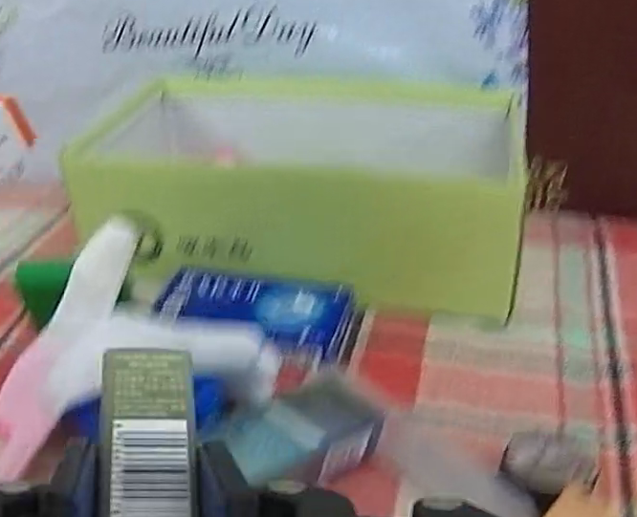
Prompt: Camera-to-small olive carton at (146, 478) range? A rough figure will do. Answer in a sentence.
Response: Measured from the camera, the small olive carton at (146, 478) is 0.12 meters away.

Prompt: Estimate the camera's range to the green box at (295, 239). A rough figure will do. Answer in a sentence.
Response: The distance between the lens and the green box at (295, 239) is 0.41 meters.

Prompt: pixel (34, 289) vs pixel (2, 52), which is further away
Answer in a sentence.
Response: In this photo, of pixel (34, 289) and pixel (2, 52), the more distant one is pixel (2, 52).

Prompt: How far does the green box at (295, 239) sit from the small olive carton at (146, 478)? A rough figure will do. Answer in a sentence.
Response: In the real scene, the small olive carton at (146, 478) and the green box at (295, 239) are separated by 0.29 meters, point to point.

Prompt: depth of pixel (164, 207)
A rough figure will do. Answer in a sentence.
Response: In camera coordinates, pixel (164, 207) has a depth of 0.42 meters.

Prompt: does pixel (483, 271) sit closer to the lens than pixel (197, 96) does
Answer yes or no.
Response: yes

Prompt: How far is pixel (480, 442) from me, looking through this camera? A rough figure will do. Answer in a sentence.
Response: Pixel (480, 442) sits 0.33 meters from the camera.

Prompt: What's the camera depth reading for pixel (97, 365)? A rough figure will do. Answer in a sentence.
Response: In this image, the depth of pixel (97, 365) is roughly 0.28 meters.

